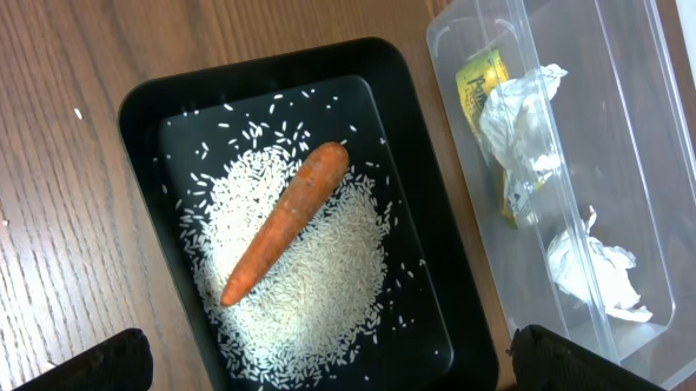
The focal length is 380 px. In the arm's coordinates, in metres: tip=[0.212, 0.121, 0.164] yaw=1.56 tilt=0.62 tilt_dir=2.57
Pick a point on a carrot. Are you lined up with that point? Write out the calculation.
Carrot: at (315, 183)
Spot straight below the gripper: (237, 279)
Offset right in the image ≈ 0.046 m
Offset up in the image ≈ 0.062 m
Image right, in the arm's axes = (cos(yaw), sin(yaw)) = (cos(1.56), sin(1.56)) = (0.011, 1.000)
Image up, in the arm's axes = (-sin(yaw), cos(yaw)) = (-1.000, 0.011)
Move = offset right × image right + offset up × image up = 0.046 × (0.011, 1.000) + 0.062 × (-1.000, 0.011) = (-0.061, 0.047) m
Target = tip + move = (0.212, 0.121) + (-0.061, 0.047) = (0.151, 0.168) m
Length of the move = √((-0.061)² + 0.047²) = 0.077 m
Lined up (within 0.02 m)? 0.077 ≥ 0.02, so no
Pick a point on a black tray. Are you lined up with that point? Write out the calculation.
Black tray: at (424, 383)
Spot straight below the gripper: (237, 279)
Offset right in the image ≈ 0.149 m
Offset up in the image ≈ -0.087 m
Image right, in the arm's axes = (cos(yaw), sin(yaw)) = (cos(1.56), sin(1.56)) = (0.011, 1.000)
Image up, in the arm's axes = (-sin(yaw), cos(yaw)) = (-1.000, 0.011)
Move = offset right × image right + offset up × image up = 0.149 × (0.011, 1.000) + (-0.087) × (-1.000, 0.011) = (0.089, 0.148) m
Target = tip + move = (0.212, 0.121) + (0.089, 0.148) = (0.301, 0.269) m
Length of the move = √(0.089² + 0.148²) = 0.173 m
Lined up (within 0.02 m)? 0.173 ≥ 0.02, so no
